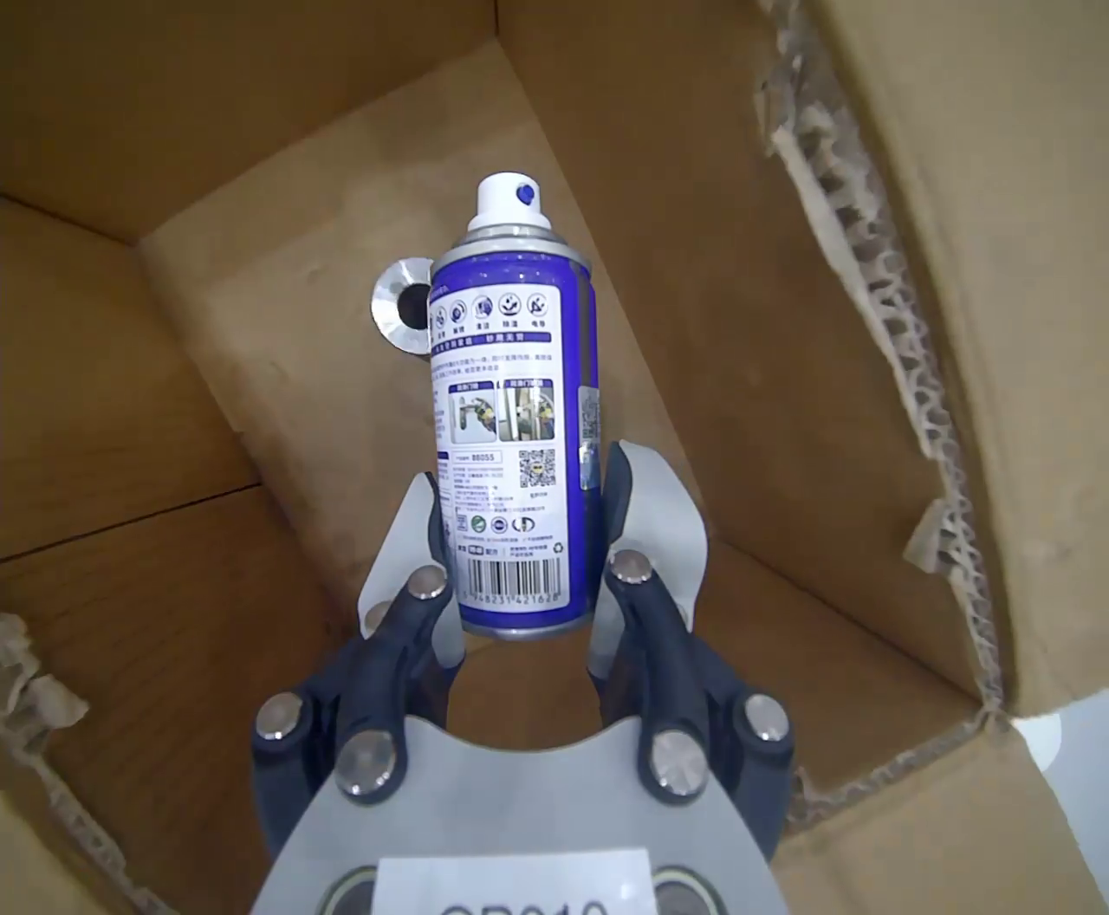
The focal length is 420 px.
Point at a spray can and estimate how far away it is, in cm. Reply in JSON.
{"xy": [513, 372], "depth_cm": 9.5}
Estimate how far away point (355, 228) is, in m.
0.211
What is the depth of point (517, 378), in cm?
9.5
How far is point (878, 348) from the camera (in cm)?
8.0
